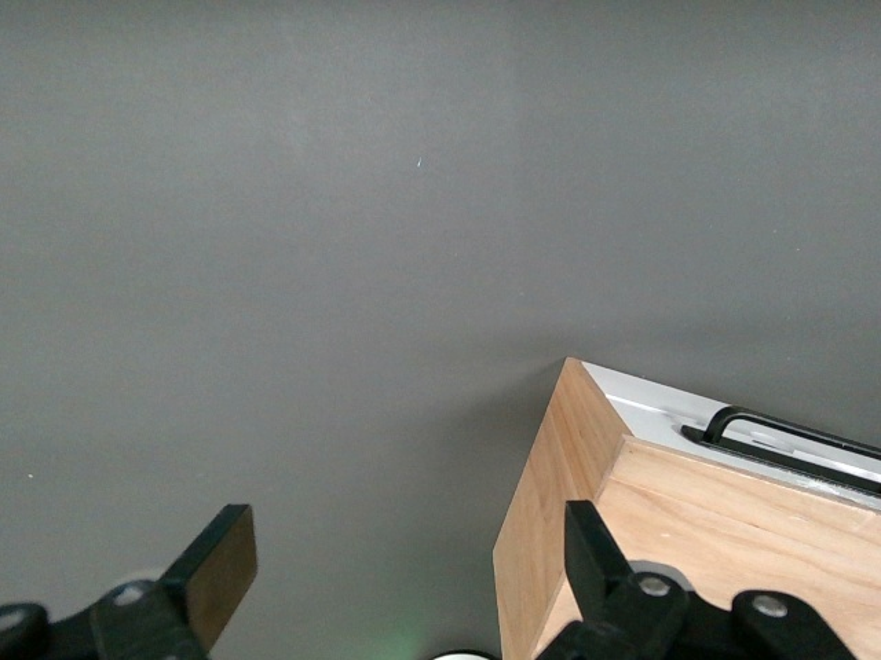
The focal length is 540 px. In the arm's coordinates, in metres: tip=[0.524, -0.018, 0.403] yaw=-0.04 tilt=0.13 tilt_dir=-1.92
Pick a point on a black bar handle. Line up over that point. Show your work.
Black bar handle: pixel (730, 413)
Spot straight below the gripper: (449, 314)
Gap right in the image ≈ 0.223 m
Gap up in the image ≈ -0.056 m
Image right, in the arm's axes = (cos(yaw), sin(yaw)) = (cos(-0.04), sin(-0.04)) = (0.999, -0.040)
Image up, in the arm's axes = (-sin(yaw), cos(yaw)) = (0.040, 0.999)
Move = gap right · image right + gap up · image up = 0.223 · (0.999, -0.040) + (-0.056) · (0.040, 0.999) = (0.221, -0.065) m
New position = tip + move = (0.524, -0.018) + (0.221, -0.065) = (0.745, -0.083) m
Length of the move = √(0.221² + (-0.065)²) = 0.230 m
Lined up before the move (within 0.02 m)? 0.230 ≥ 0.02, so no
